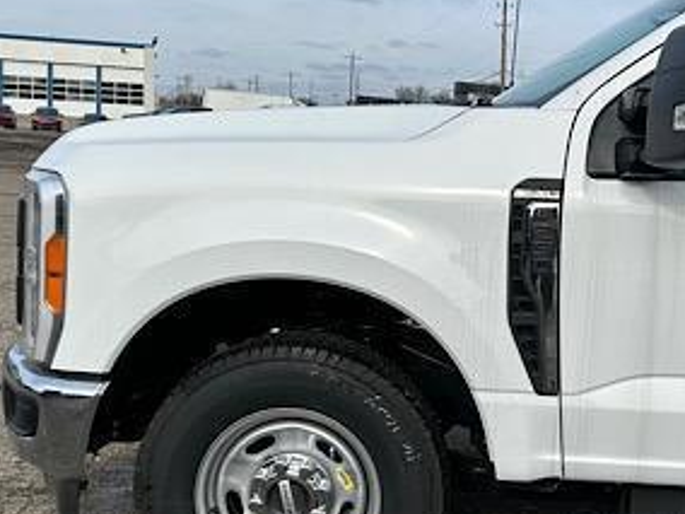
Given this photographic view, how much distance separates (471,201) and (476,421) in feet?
2.47

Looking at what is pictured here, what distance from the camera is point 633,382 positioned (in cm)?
322

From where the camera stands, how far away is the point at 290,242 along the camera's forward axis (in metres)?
3.34

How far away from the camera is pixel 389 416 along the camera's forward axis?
3353 millimetres

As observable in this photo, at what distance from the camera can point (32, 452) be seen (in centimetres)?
361

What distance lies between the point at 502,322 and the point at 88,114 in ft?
267

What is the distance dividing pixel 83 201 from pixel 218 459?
83 cm

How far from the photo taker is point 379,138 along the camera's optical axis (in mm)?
3417

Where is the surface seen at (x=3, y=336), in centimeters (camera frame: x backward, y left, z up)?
(-792, 214, -51)

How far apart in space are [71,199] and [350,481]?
3.73 ft

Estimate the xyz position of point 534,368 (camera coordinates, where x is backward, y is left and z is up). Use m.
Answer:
(-3.27, -0.54, -0.31)

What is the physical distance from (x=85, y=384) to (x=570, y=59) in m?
1.81

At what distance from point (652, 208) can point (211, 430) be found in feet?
4.59

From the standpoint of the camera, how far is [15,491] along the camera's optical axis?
4.83 m

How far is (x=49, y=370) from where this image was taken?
11.8ft

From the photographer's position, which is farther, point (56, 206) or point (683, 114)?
point (56, 206)

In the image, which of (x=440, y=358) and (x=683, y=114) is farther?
(x=440, y=358)

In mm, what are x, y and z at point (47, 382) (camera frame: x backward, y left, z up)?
(-3575, 848, -366)

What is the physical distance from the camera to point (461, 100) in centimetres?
458

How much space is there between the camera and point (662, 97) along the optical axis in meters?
2.91

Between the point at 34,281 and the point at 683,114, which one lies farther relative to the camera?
the point at 34,281
